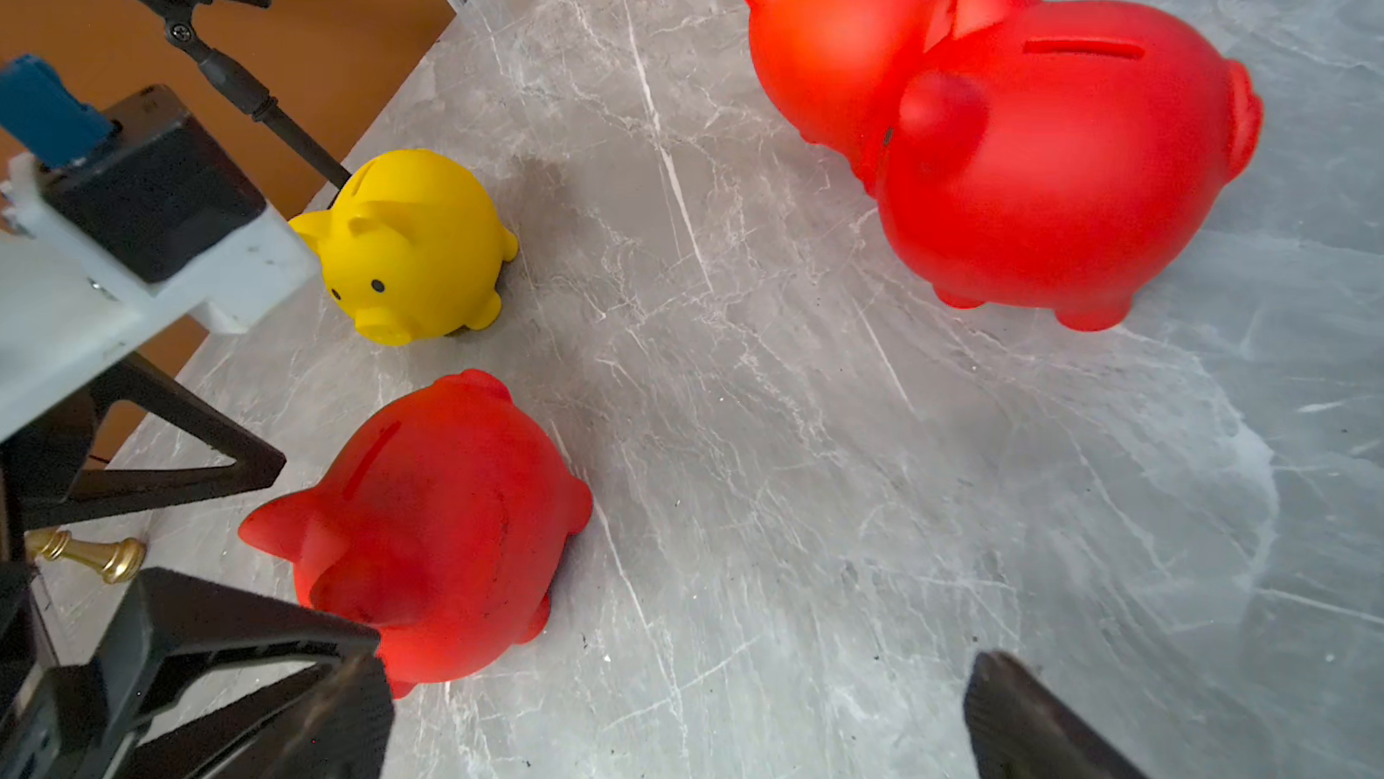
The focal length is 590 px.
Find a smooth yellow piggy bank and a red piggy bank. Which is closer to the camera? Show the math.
Smooth yellow piggy bank: at (412, 245), depth ≈ 33.1 cm
Red piggy bank: at (425, 536), depth ≈ 21.6 cm
Compare the depths: 21.6 < 33.1
Closer to the camera: red piggy bank
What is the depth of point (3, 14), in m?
0.45
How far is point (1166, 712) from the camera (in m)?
0.18
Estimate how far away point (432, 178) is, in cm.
35.2
